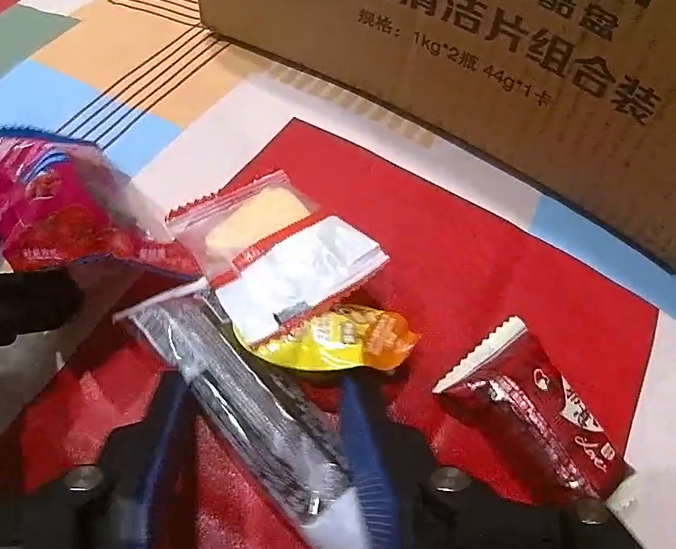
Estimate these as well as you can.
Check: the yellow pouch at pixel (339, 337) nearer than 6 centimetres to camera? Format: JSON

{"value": false}

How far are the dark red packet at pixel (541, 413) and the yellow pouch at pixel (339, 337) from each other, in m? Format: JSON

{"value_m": 0.056}

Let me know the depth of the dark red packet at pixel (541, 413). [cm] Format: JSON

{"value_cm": 11.7}

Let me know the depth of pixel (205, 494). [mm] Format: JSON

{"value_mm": 114}

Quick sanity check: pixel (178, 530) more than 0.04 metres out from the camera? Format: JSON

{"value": true}

